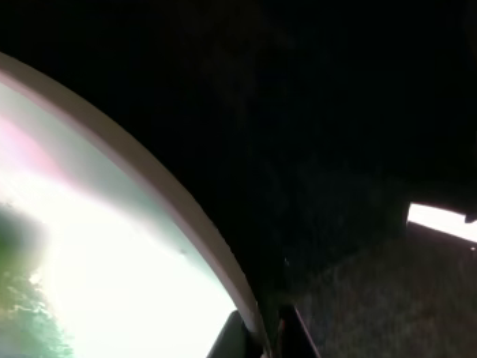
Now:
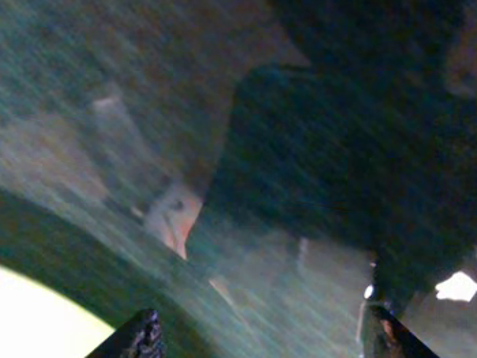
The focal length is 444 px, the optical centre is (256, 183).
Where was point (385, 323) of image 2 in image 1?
on the gripper
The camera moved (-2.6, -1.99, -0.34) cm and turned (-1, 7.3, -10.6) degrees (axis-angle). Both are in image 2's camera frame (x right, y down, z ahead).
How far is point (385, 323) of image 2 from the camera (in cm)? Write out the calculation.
Match in image 1: it moves with the camera, so can't triangulate
Depth by eye ≈ 8.4 cm
